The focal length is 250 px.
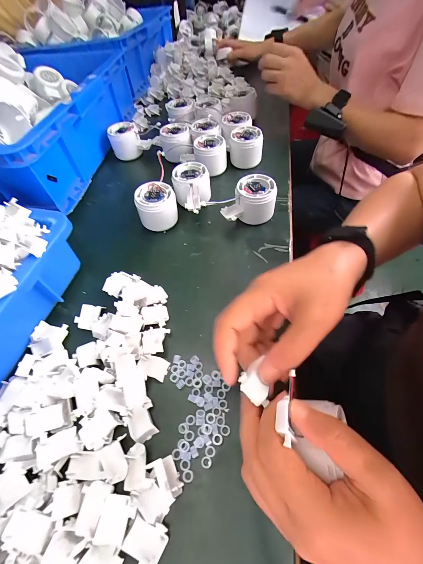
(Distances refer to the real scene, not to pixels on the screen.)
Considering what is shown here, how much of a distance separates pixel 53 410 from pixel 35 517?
0.08 metres

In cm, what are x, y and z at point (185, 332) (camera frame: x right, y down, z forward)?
(-3.1, 5.9, 29.3)

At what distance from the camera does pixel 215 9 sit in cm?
106.7

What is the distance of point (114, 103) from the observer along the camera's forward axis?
52.5 centimetres

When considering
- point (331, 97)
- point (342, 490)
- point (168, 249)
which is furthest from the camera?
point (331, 97)

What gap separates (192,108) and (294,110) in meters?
0.21

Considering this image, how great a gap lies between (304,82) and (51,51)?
54.6cm

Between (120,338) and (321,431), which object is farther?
(120,338)

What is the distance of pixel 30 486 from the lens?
0.697 feet

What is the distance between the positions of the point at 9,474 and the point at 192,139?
1.705 ft

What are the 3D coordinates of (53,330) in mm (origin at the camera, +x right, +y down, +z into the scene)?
(-188, 57, 297)

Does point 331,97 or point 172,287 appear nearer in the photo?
point 172,287

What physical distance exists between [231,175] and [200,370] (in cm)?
35.0

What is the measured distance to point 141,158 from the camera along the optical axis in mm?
512

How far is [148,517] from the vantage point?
0.20 m

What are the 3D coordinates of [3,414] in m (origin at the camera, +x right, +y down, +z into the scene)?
(-0.201, 0.129, 0.242)

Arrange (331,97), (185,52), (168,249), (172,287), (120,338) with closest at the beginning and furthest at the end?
(120,338) < (172,287) < (168,249) < (331,97) < (185,52)

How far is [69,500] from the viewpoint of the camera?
0.20 metres

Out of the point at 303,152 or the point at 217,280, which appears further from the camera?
the point at 303,152

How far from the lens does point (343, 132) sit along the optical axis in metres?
0.46

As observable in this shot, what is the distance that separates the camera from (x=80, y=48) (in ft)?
1.75

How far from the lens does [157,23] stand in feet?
2.25

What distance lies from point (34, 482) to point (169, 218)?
325 mm
